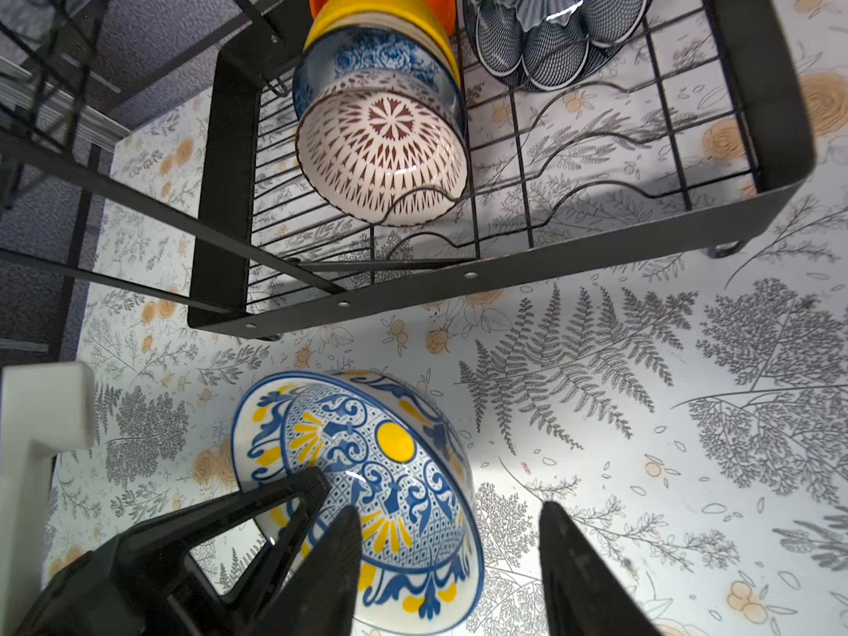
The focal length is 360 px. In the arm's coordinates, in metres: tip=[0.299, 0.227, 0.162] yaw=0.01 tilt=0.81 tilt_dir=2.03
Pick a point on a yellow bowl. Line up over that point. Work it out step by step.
Yellow bowl: at (426, 20)
Going straight down, the gripper lands at: (547, 461)
Offset right in the picture ≈ -0.043 m
Offset up in the picture ≈ 0.248 m
Picture right, in the arm's axes = (cos(yaw), sin(yaw)) = (cos(0.01), sin(0.01)) = (1.000, 0.010)
Picture up, in the arm's axes = (-sin(yaw), cos(yaw)) = (-0.010, 1.000)
Move = offset right * picture right + offset up * picture up = -0.043 * (1.000, 0.010) + 0.248 * (-0.010, 1.000) = (-0.045, 0.248) m
Target = tip + move = (0.299, 0.227) + (-0.045, 0.248) = (0.254, 0.475) m
Distance to move = sqrt((-0.045)^2 + 0.248^2) = 0.252 m
Lined up before moving (within 0.02 m)? 0.252 >= 0.02, so no
